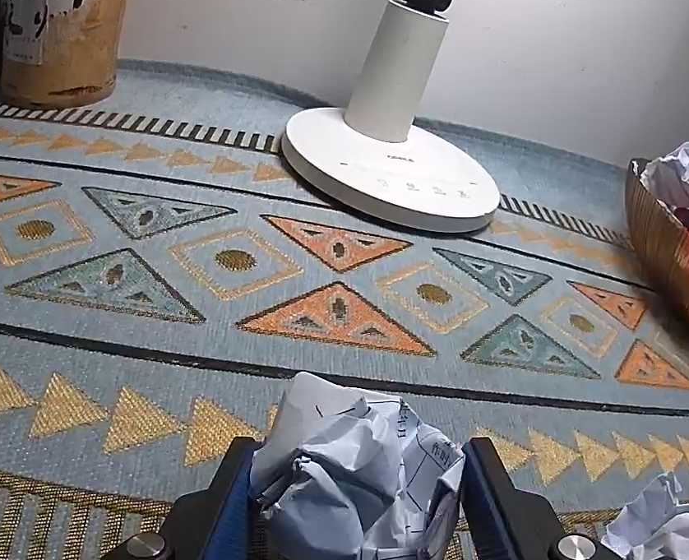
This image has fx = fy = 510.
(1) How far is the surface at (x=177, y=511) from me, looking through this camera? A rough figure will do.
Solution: roughly 9 cm
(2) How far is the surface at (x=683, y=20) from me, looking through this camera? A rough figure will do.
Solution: roughly 37 cm
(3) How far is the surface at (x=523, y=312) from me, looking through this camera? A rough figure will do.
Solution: roughly 27 cm
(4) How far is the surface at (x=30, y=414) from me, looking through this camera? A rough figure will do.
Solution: roughly 14 cm
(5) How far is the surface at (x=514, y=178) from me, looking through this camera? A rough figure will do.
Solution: roughly 44 cm
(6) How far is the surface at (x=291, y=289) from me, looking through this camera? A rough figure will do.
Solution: roughly 23 cm
